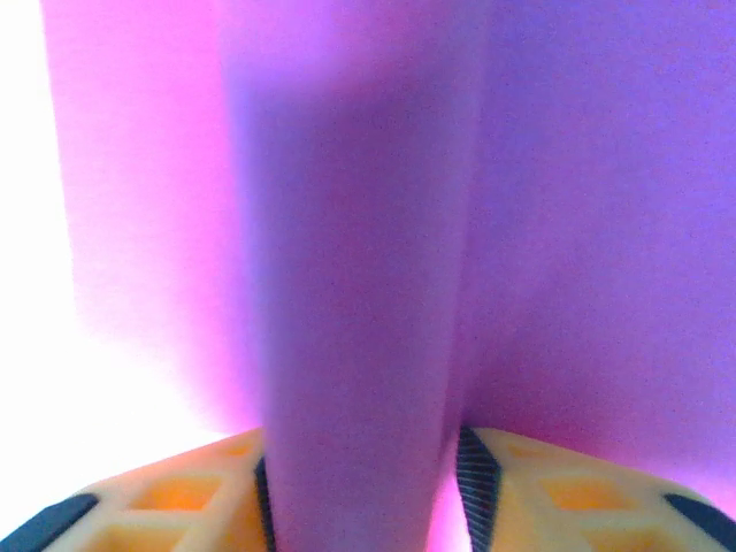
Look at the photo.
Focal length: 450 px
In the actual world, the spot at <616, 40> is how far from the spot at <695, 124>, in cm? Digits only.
1.7
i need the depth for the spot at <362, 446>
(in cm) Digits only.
6.8
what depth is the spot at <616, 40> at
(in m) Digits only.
0.062
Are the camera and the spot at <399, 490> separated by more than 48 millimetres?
Yes
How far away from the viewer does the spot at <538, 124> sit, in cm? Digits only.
6.7
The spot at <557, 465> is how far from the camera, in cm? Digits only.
7.1
